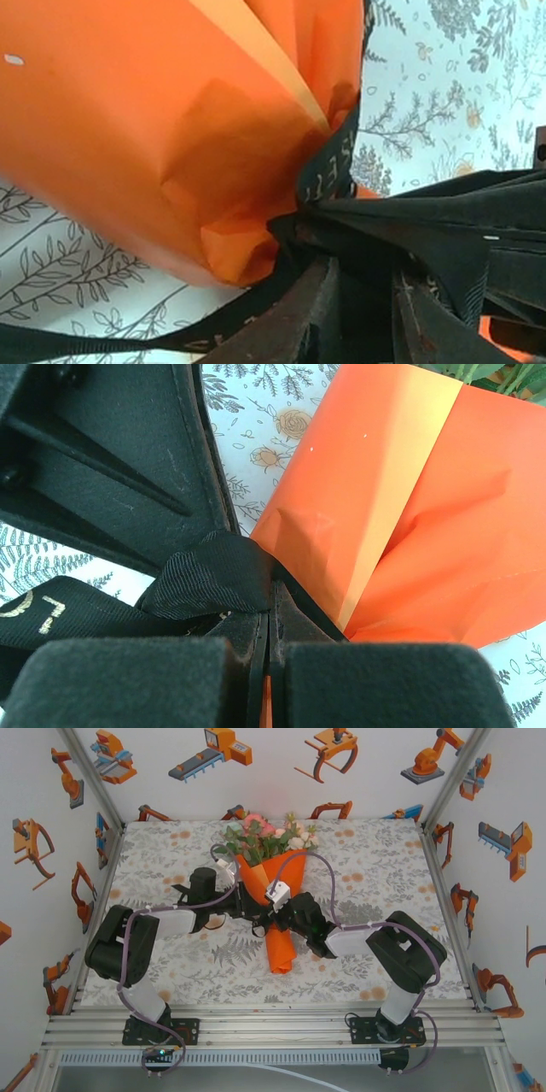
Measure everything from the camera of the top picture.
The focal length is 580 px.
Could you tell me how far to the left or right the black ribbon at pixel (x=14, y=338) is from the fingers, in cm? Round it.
10 centimeters to the left.
